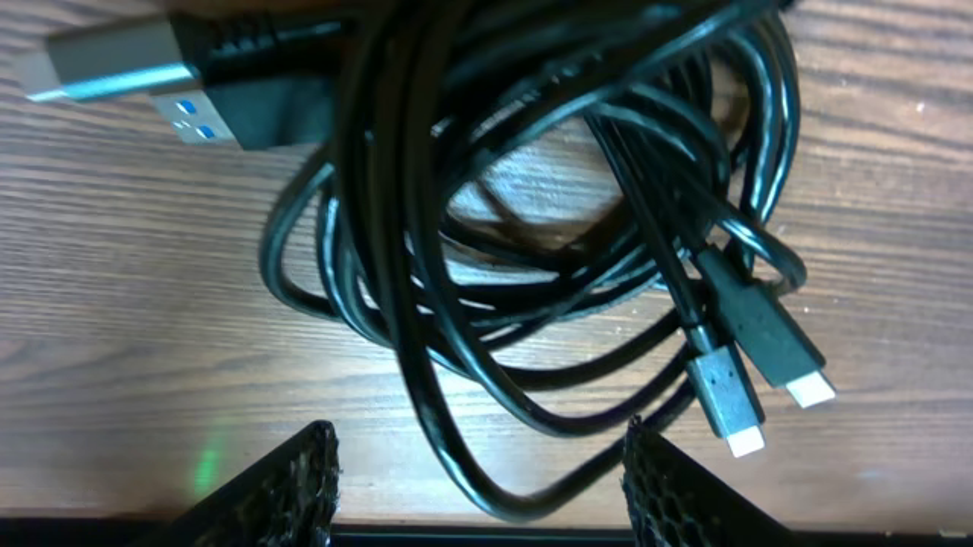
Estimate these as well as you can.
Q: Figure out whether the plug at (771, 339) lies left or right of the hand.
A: Relative to my fingers, the plug at (771, 339) is on my right.
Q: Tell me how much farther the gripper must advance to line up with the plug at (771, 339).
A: Counting only the direction the gripper points, the plug at (771, 339) is ahead of the jaw tips by 0.018 metres.
